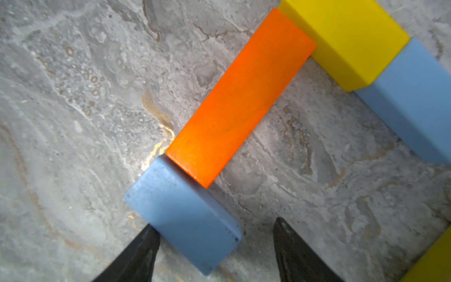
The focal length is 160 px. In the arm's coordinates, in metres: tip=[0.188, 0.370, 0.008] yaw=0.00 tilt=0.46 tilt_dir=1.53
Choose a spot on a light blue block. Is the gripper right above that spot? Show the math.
Light blue block: at (185, 214)
Where the gripper would land: (220, 228)
Gap right in the image ≈ -0.019 m
Gap up in the image ≈ 0.013 m
Image right, in the arm's axes = (cos(yaw), sin(yaw)) = (cos(0.00), sin(0.00)) = (1.000, 0.000)
Image up, in the arm's axes = (-sin(yaw), cos(yaw)) = (0.000, 1.000)
Move = gap right · image right + gap up · image up = -0.019 · (1.000, 0.000) + 0.013 · (0.000, 1.000) = (-0.019, 0.013) m
Target = tip + move = (0.188, 0.370) + (-0.019, 0.013) = (0.169, 0.383) m
Length of the move = √((-0.019)² + 0.013²) = 0.023 m
Lined up (within 0.02 m)? 0.023 ≥ 0.02, so no
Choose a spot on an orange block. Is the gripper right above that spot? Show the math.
Orange block: at (239, 97)
Where the gripper would land: (220, 228)
Gap right in the image ≈ 0.008 m
Gap up in the image ≈ 0.070 m
Image right, in the arm's axes = (cos(yaw), sin(yaw)) = (cos(0.00), sin(0.00)) = (1.000, 0.000)
Image up, in the arm's axes = (-sin(yaw), cos(yaw)) = (0.000, 1.000)
Move = gap right · image right + gap up · image up = 0.008 · (1.000, 0.000) + 0.070 · (0.000, 1.000) = (0.008, 0.070) m
Target = tip + move = (0.188, 0.370) + (0.008, 0.070) = (0.196, 0.440) m
Length of the move = √(0.008² + 0.070²) = 0.070 m
Lined up (within 0.02 m)? 0.070 ≥ 0.02, so no
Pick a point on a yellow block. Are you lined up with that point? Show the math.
Yellow block: at (349, 41)
Where the gripper would land: (220, 228)
Gap right in the image ≈ 0.063 m
Gap up in the image ≈ 0.096 m
Image right, in the arm's axes = (cos(yaw), sin(yaw)) = (cos(0.00), sin(0.00)) = (1.000, 0.000)
Image up, in the arm's axes = (-sin(yaw), cos(yaw)) = (0.000, 1.000)
Move = gap right · image right + gap up · image up = 0.063 · (1.000, 0.000) + 0.096 · (0.000, 1.000) = (0.063, 0.096) m
Target = tip + move = (0.188, 0.370) + (0.063, 0.096) = (0.251, 0.466) m
Length of the move = √(0.063² + 0.096²) = 0.115 m
Lined up (within 0.02 m)? 0.115 ≥ 0.02, so no
